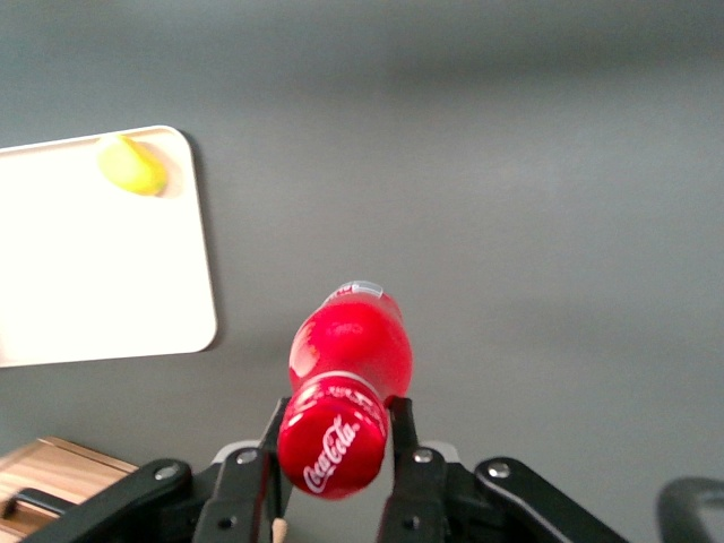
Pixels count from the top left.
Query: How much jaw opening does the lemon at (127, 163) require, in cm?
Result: 5.2 centimeters.
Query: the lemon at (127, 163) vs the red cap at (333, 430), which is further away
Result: The lemon.
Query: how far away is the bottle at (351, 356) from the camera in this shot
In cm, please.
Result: 13.5 centimeters.
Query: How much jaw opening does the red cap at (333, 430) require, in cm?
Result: 2.6 centimeters.
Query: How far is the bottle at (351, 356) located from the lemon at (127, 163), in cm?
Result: 44.3 centimeters.
